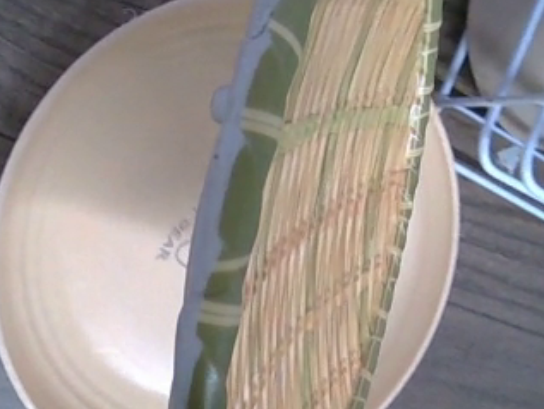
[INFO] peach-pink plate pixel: [93, 267]
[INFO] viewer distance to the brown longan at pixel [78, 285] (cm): Not found
